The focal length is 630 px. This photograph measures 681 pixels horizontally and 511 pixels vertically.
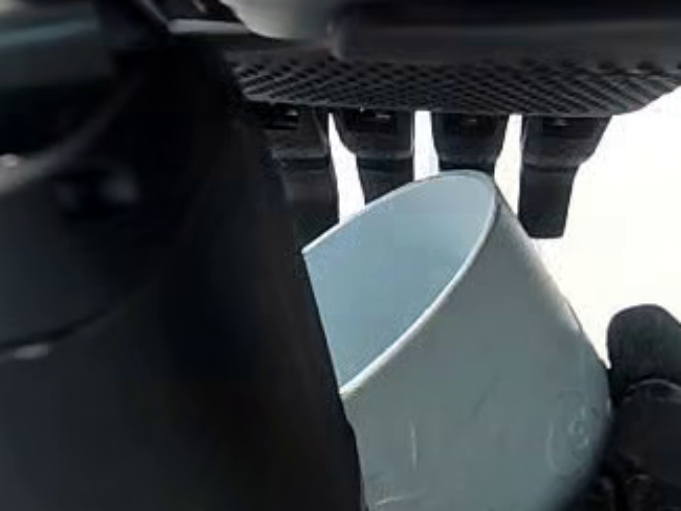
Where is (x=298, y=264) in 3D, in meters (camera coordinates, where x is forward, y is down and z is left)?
(0.068, 0.001, 0.004)

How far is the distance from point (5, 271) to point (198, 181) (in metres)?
0.01

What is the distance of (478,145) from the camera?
133mm

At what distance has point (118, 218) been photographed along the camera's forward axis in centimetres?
5.2

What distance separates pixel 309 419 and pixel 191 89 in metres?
0.03

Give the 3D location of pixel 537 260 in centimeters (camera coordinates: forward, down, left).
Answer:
(9.8, 0.1, -3.2)

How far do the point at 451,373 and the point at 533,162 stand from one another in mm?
74

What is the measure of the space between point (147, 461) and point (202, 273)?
0.01m

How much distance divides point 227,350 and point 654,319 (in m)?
0.09

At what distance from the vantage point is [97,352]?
0.170 ft

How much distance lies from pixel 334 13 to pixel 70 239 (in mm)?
27

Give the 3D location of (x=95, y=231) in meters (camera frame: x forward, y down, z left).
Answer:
(0.051, -0.002, 0.018)

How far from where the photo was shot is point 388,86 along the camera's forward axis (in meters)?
0.08

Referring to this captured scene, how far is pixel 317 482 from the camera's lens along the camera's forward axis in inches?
2.70

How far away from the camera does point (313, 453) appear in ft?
0.22

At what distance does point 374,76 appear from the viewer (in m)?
0.07

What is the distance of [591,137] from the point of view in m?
0.13

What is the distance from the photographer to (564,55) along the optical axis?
6.1 cm
